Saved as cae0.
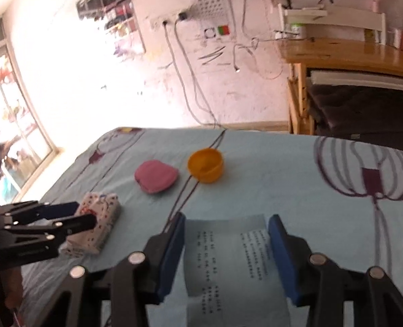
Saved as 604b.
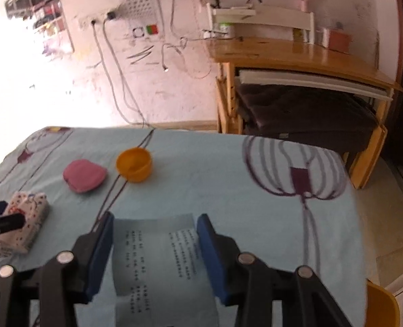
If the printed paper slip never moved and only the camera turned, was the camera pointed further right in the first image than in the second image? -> no
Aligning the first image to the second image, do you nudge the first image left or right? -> left
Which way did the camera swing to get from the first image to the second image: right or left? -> right
